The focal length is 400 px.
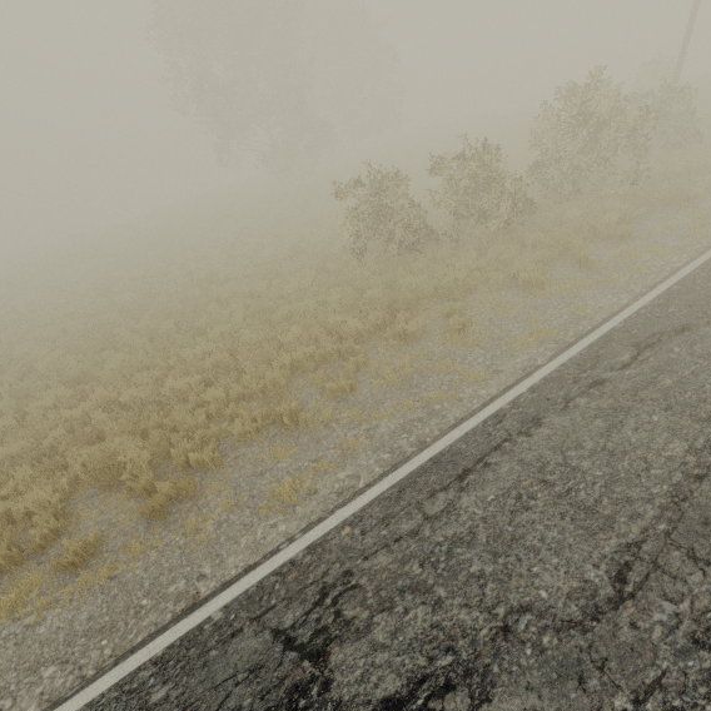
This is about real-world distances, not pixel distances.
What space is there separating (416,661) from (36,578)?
16.7 feet

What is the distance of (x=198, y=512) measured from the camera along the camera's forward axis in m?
5.65

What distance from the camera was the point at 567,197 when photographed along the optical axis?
12790 millimetres

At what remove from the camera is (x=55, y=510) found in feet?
19.8

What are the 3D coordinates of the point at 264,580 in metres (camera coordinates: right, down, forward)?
(-1.02, 2.51, 4.41)

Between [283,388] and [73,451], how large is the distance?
4.07 metres

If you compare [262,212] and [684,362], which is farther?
[262,212]

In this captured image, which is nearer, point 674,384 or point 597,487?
point 597,487

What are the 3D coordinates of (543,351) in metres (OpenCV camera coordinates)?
(3.26, -0.07, 7.11)

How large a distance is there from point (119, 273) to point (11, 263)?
22.4 m

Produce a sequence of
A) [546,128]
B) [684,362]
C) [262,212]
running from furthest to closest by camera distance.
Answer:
[262,212] → [546,128] → [684,362]

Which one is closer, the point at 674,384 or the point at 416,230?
the point at 674,384

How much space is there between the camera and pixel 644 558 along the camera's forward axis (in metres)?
3.75

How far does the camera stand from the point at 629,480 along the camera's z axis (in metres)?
4.46

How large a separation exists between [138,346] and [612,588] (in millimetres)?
11451

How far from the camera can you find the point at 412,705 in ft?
10.4

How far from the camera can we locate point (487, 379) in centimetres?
681

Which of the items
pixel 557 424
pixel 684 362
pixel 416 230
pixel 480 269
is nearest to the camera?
pixel 557 424

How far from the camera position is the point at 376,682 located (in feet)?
11.0

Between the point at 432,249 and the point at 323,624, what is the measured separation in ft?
33.1

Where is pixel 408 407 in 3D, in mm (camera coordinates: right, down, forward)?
(862, 857, 6624)
